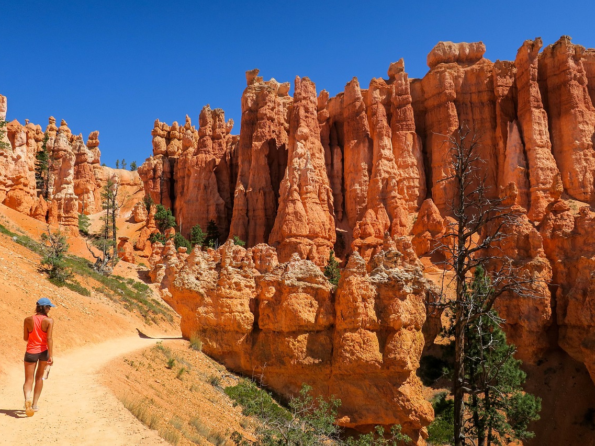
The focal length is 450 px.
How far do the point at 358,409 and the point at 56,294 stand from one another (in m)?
11.9

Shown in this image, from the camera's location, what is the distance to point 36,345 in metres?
7.55

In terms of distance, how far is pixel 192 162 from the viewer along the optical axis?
56056mm

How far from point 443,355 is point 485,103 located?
105 ft

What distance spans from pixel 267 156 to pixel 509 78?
2709cm

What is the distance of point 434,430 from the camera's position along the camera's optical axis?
1917 centimetres

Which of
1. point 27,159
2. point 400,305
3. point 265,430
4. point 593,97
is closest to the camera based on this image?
point 265,430

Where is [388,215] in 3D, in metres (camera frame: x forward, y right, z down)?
(43.37, 8.86, -0.77)

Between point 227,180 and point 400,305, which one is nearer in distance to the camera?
point 400,305

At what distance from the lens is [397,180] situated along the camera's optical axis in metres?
45.4

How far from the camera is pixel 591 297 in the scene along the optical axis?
20.6 m

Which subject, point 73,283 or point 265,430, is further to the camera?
point 73,283

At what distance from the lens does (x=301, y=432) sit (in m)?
9.46

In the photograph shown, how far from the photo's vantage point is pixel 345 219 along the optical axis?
4793cm

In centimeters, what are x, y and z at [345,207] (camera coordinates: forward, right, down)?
(4827, 520, -170)

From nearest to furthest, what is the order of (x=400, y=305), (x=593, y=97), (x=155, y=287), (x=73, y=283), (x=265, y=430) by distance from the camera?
(x=265, y=430) → (x=400, y=305) → (x=73, y=283) → (x=155, y=287) → (x=593, y=97)

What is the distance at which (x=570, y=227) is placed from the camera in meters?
24.0

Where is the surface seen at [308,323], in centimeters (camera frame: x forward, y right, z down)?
(1429, 35, 320)

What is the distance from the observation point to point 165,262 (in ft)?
126

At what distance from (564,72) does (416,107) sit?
14.4 meters

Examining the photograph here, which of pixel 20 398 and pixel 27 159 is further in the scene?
pixel 27 159

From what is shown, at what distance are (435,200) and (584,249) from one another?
21.7m

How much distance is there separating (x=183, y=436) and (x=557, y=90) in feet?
157
